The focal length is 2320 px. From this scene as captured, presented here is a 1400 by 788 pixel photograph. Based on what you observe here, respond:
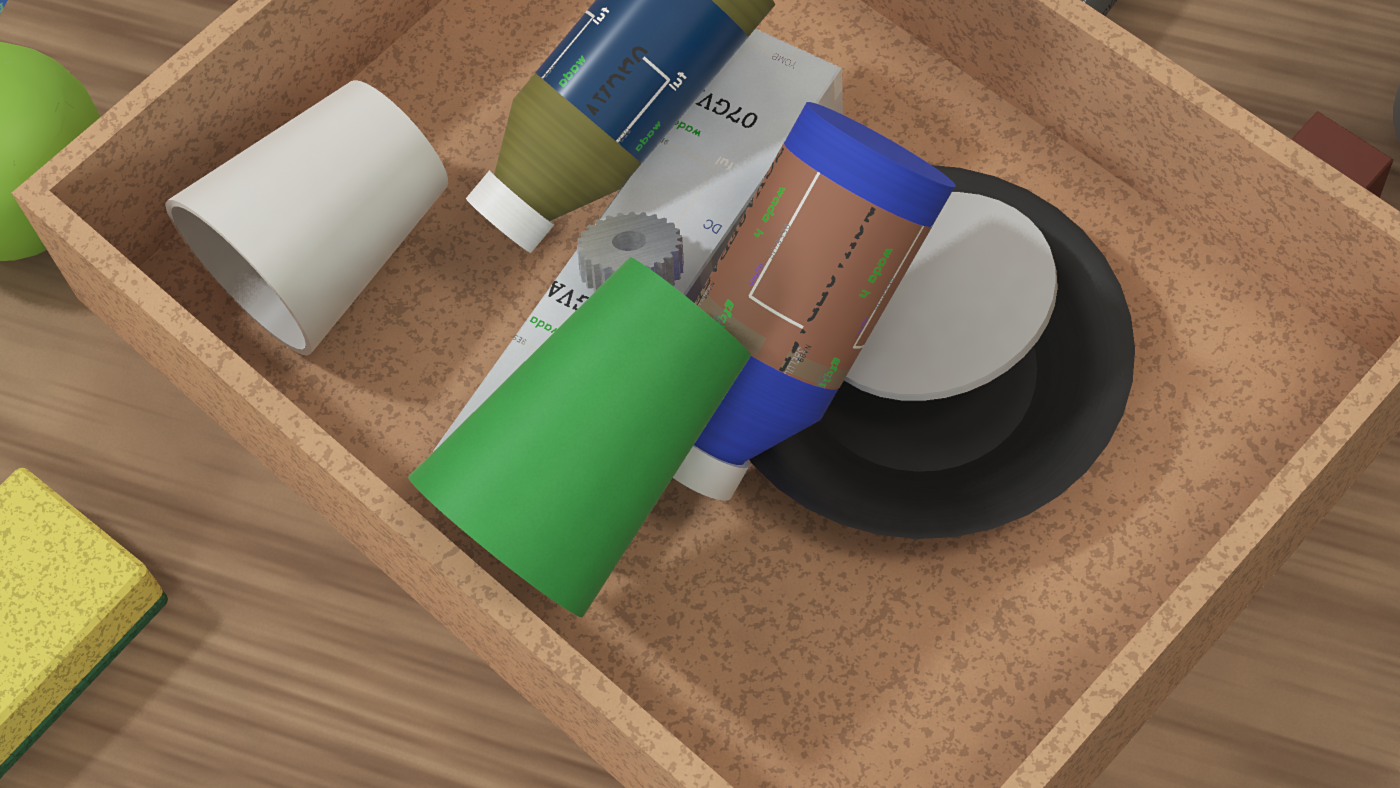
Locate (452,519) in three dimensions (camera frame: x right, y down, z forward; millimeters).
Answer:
(-75, 38, 699)

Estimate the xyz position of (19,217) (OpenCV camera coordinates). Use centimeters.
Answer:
(-24.5, -6.3, 83.3)

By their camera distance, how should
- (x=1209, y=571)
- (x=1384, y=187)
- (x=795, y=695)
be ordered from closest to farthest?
(x=1209, y=571) → (x=795, y=695) → (x=1384, y=187)

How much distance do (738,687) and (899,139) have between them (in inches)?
8.87

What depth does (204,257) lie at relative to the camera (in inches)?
33.48

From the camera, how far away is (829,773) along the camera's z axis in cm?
76.5

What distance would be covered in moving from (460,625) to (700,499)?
0.097 metres

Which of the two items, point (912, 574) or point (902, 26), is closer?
point (912, 574)

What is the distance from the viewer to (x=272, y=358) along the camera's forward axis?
0.850 meters

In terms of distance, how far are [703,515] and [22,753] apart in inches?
9.68

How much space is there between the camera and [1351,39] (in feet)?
2.903

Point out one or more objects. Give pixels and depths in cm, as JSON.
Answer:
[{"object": "gear", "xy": [630, 241], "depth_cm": 80.1}, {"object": "bottle", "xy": [606, 105], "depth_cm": 79.7}]

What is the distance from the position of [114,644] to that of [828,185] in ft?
0.959

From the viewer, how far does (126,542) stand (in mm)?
824

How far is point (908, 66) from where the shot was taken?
0.889m

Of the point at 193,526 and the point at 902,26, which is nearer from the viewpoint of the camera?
the point at 193,526

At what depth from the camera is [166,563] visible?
819mm

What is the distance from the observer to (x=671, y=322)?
70.9 cm
